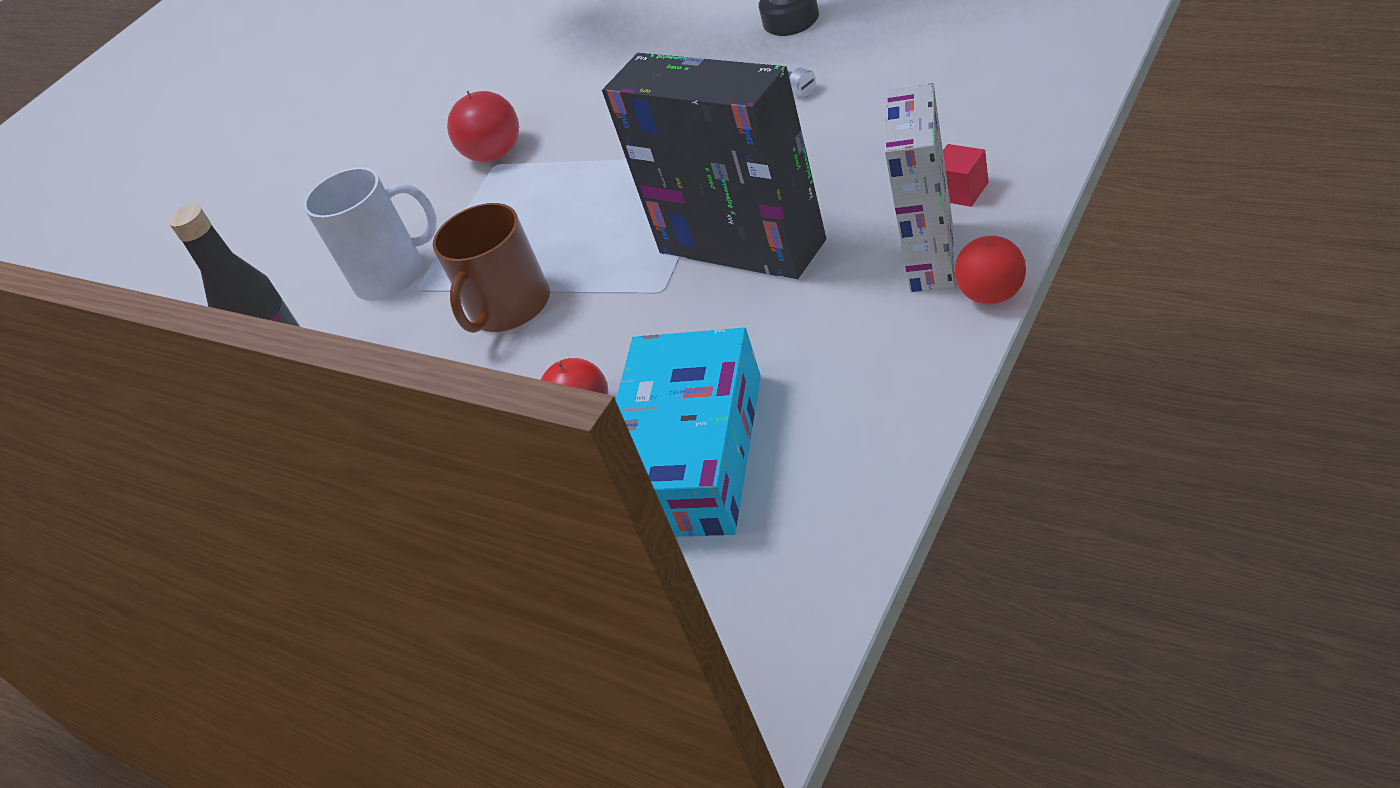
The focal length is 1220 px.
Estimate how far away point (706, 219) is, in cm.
115.6
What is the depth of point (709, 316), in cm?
115.1
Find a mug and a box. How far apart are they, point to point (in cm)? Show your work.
Mug: at (368, 231), depth ≈ 124.8 cm
Box: at (718, 161), depth ≈ 108.8 cm
Difference in the image plane ≈ 35.7 cm
Depth difference = 124.8 - 108.8 = 16.0 cm
Distance = sqrt(difference in the image plane^2 + depth difference^2) = sqrt(35.7^2 + 16.0^2) = 39.1 cm
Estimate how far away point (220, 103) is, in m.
1.738
